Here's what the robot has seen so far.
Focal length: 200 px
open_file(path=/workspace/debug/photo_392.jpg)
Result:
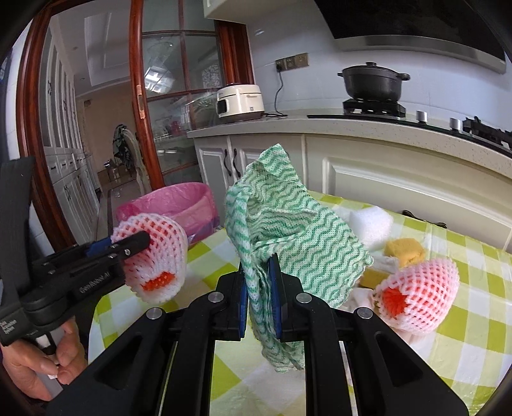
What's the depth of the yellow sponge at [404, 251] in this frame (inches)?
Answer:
9.0
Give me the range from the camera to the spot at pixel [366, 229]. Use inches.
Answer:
10.6
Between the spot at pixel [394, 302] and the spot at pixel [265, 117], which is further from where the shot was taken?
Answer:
spot at pixel [265, 117]
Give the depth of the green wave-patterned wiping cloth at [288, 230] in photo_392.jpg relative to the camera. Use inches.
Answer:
5.1
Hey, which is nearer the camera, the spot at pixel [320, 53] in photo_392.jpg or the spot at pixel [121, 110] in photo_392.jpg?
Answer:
spot at pixel [320, 53] in photo_392.jpg
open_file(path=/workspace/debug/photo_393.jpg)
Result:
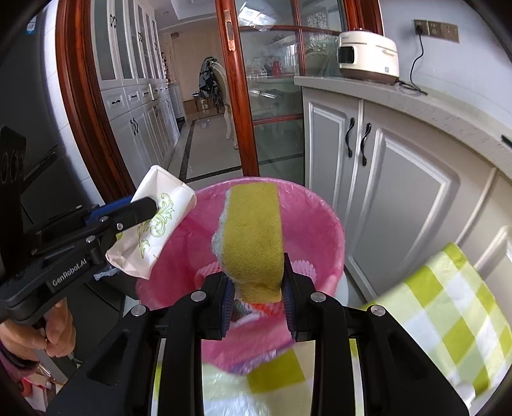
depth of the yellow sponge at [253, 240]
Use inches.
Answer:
2.9
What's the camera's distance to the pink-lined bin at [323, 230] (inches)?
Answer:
9.1
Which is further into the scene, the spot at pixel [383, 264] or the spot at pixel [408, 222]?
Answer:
spot at pixel [383, 264]
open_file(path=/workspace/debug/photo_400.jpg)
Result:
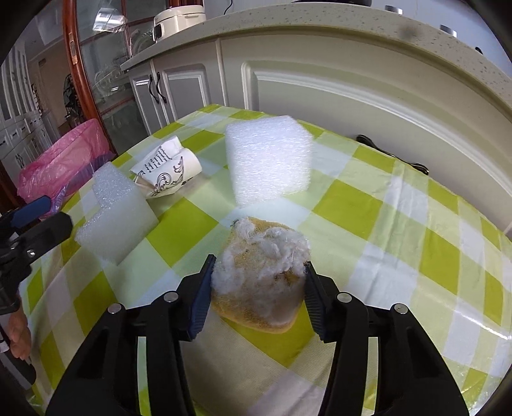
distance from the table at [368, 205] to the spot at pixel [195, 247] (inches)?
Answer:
6.3
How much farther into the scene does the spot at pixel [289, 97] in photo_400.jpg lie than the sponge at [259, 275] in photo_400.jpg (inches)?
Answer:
7.8
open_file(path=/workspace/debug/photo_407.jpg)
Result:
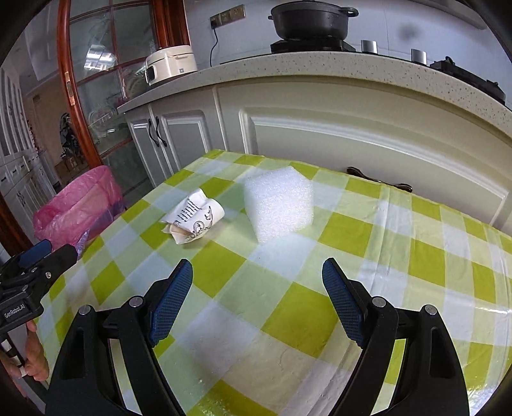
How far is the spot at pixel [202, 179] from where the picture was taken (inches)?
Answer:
13.9
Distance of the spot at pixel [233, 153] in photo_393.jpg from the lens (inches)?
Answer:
81.6
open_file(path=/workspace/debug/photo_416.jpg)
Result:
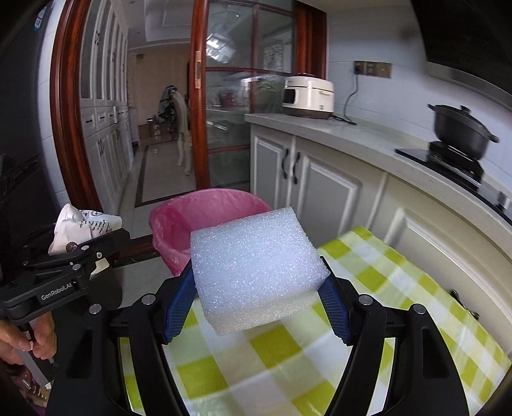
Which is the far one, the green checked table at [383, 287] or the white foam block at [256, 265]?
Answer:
green checked table
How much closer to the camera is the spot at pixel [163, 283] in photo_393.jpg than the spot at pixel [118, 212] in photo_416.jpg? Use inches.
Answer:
52.5
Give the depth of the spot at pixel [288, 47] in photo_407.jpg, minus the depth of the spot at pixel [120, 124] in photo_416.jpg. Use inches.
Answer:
-57.0
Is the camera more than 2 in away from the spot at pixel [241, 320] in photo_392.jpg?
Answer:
Yes.
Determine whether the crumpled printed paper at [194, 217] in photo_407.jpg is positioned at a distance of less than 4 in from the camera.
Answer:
No.
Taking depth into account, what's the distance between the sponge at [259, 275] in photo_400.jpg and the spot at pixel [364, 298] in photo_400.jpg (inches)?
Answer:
3.1
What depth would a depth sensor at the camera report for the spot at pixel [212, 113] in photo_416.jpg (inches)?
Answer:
38.6
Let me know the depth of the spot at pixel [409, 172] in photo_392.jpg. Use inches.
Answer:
13.4
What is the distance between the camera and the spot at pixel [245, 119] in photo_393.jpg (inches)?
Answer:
33.3
